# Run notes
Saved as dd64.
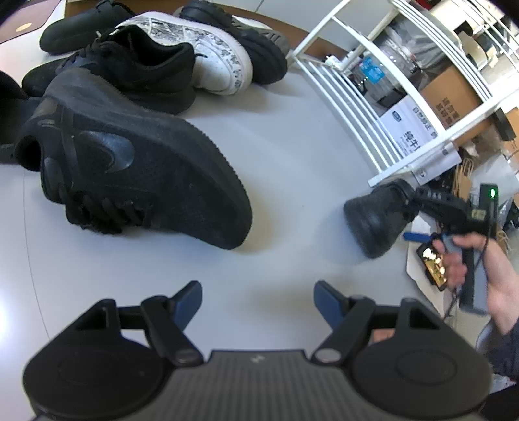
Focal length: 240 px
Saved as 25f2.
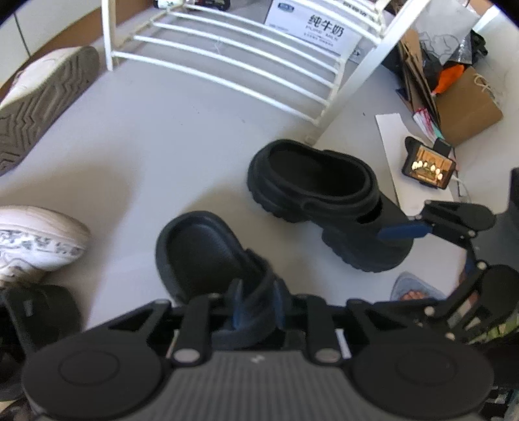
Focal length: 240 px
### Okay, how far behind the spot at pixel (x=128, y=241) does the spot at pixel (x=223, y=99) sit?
8.1 cm.

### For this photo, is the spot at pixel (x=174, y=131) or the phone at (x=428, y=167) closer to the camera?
The spot at pixel (x=174, y=131).

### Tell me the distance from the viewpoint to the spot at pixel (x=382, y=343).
6.4 cm.

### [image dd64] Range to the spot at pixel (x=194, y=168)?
20.0 cm.

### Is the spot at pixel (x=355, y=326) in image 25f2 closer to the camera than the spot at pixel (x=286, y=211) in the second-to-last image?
Yes.

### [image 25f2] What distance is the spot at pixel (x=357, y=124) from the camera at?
38.1 cm.

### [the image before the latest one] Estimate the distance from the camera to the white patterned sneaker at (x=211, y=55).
31.5 cm.

